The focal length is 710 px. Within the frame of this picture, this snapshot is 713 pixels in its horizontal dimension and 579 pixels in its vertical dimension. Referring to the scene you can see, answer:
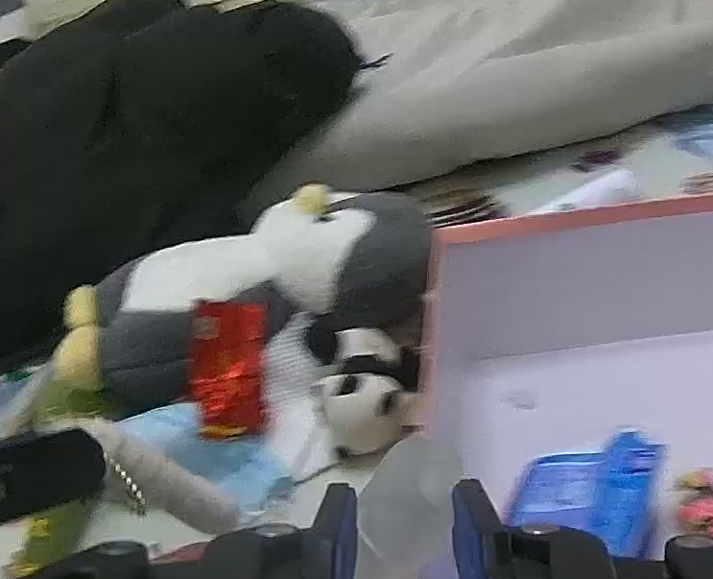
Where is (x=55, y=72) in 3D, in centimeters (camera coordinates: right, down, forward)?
(-36.5, -26.5, 78.0)

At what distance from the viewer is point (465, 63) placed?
77.8 cm

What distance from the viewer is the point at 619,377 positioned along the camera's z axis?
1.619ft

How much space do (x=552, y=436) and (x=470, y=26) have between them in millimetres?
704

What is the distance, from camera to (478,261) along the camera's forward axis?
499mm

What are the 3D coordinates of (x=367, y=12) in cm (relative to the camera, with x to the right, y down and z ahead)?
(1.5, -53.6, 130.7)

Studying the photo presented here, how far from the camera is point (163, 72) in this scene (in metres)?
0.697

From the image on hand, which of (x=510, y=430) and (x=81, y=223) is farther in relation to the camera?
(x=81, y=223)

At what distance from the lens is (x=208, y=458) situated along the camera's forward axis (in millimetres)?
491

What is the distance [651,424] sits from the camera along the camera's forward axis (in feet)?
1.468

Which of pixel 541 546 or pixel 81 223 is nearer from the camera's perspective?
pixel 541 546

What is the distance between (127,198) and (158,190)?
0.112ft

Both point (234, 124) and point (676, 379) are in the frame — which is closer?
point (676, 379)

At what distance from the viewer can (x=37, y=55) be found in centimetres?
82.7

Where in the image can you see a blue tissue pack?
(589, 504)

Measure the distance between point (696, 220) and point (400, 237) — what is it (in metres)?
0.230

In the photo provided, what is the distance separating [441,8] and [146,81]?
0.575 meters

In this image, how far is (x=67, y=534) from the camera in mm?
467
